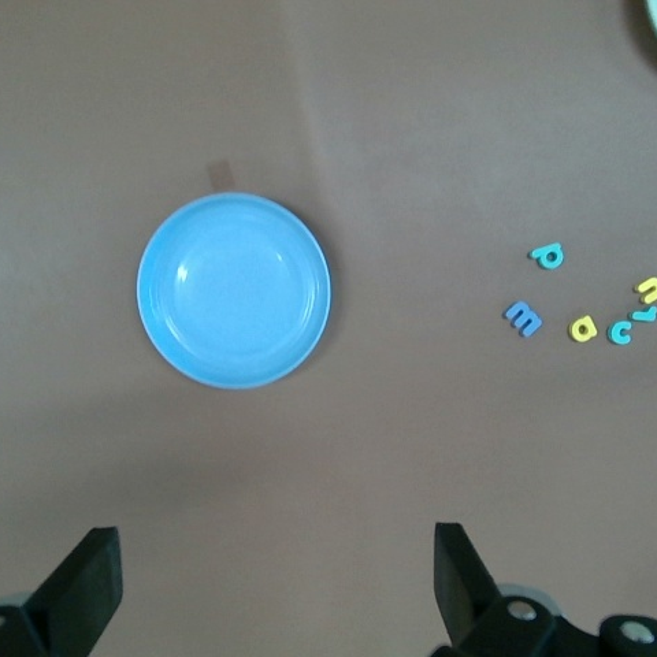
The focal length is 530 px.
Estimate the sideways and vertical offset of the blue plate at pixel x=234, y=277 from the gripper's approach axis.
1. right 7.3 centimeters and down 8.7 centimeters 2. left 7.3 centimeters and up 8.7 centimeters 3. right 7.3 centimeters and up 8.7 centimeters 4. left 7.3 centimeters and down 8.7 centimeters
2
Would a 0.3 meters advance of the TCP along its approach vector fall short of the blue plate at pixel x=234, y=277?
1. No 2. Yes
2
